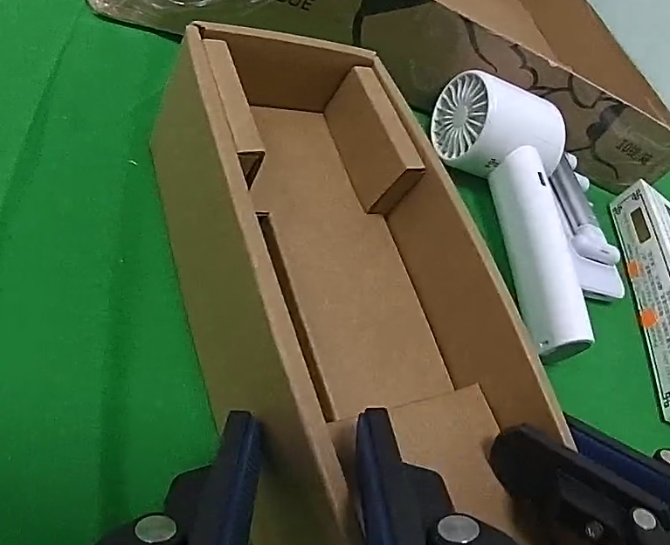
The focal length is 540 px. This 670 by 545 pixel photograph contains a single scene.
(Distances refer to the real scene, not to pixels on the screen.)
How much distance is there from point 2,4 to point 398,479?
0.290m

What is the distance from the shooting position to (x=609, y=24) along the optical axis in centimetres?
91.4

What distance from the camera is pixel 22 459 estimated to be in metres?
0.132

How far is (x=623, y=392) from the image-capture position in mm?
281

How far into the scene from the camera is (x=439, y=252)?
20.0cm

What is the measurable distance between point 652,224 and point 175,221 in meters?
0.330

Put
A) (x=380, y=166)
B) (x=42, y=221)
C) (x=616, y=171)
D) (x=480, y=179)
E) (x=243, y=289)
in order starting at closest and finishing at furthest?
(x=243, y=289), (x=42, y=221), (x=380, y=166), (x=480, y=179), (x=616, y=171)

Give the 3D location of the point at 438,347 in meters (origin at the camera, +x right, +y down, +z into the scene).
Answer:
(0.039, 0.028, 0.197)

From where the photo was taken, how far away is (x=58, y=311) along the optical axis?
6.35 inches

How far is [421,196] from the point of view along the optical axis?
20.9 cm

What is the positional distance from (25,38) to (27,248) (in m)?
0.126

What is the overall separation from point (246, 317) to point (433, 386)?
7.8cm

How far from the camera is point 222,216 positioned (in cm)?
15.5

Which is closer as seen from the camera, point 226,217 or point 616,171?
point 226,217

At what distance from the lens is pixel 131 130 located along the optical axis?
0.702 ft

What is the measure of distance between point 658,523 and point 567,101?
0.979 feet

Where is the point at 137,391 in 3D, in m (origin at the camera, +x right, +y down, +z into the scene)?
(-0.063, 0.038, 0.160)

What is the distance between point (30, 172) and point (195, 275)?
3.27 inches

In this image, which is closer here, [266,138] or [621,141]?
[266,138]

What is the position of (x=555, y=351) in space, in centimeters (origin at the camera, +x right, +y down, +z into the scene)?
(10.9, 3.8, 24.8)

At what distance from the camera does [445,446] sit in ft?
0.527

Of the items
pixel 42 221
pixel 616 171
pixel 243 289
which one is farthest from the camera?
pixel 616 171
